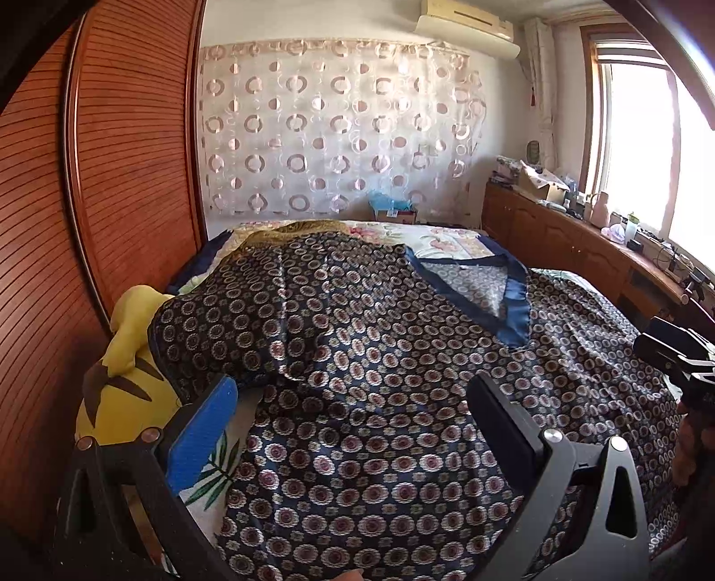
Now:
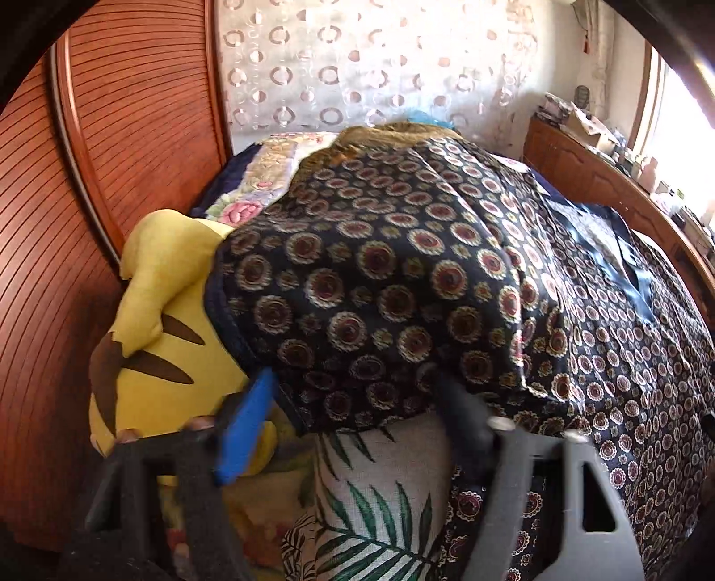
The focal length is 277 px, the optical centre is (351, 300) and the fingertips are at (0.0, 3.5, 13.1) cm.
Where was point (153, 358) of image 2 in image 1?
[127, 381]
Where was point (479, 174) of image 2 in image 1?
[310, 258]
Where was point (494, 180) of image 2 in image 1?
[320, 260]
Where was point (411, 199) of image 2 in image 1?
[250, 280]
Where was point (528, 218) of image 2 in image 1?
[346, 281]
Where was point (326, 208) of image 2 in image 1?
[215, 288]
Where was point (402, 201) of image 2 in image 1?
[246, 282]
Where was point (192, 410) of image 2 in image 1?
[149, 419]
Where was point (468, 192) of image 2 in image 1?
[291, 272]
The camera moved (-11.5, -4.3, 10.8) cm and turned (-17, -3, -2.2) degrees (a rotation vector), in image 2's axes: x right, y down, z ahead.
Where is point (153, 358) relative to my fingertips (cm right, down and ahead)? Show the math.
Match in image 1: (127, 381)
Lens distortion: too large to triangulate
Estimated depth ≈ 21.1 cm
Right of the camera ≈ -19.0 cm
Down from the camera ≈ 5.6 cm
Offset = (right, down, depth) - fingertips = (-19.0, 5.6, 21.1) - (0.0, 3.5, 13.1) = (-19.0, 2.1, 8.0) cm
Would the fingertips close on that exact spot? no
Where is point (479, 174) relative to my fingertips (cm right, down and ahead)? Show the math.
Match in image 1: (310, 258)
Lens distortion: too large to triangulate
Estimated depth ≈ 16.4 cm
Right of the camera ≈ 9.0 cm
Down from the camera ≈ -8.8 cm
Offset = (right, down, depth) - fingertips = (9.0, -8.8, 16.4) - (0.0, 3.5, 13.1) = (9.0, -12.3, 3.3) cm
Would the fingertips close on that exact spot? no
